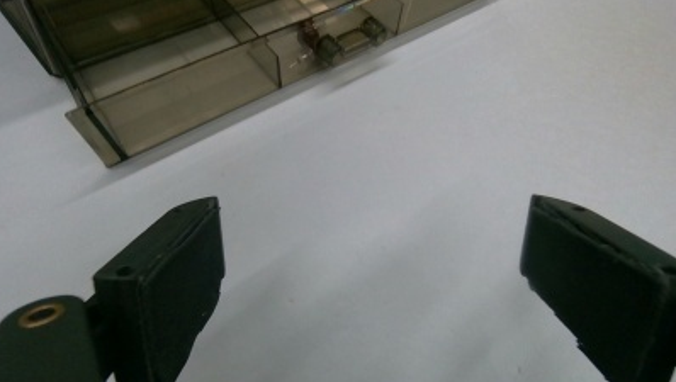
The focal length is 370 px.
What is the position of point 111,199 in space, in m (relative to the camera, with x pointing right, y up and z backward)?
(-0.086, -0.003, -0.137)

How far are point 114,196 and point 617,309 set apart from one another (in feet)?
0.507

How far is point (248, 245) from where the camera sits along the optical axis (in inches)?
5.12

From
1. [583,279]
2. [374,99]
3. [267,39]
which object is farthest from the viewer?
[374,99]

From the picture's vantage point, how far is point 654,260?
63 mm

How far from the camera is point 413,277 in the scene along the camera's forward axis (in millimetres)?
126

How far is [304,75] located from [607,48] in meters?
0.164

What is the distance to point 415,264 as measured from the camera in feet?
0.422

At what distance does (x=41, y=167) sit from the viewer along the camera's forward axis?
143 millimetres

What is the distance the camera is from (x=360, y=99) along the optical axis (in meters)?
0.172

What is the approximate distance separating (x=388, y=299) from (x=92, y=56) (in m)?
0.175

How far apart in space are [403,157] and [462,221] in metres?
0.036

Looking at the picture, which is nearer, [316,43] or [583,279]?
[583,279]

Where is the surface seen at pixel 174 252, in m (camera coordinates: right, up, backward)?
(-0.031, -0.012, -0.069)

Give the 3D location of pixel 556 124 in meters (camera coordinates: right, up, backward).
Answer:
(0.099, 0.030, -0.167)

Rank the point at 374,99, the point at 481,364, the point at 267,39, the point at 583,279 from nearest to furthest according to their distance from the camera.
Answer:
the point at 583,279 < the point at 481,364 < the point at 267,39 < the point at 374,99

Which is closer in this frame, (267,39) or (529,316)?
(529,316)

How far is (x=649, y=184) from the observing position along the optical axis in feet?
0.496

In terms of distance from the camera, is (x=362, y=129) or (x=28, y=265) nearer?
(x=28, y=265)

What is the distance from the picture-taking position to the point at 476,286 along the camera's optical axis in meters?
0.125

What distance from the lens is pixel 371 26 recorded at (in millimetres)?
169

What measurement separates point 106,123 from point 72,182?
0.033 meters

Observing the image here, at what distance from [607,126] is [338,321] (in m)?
0.150
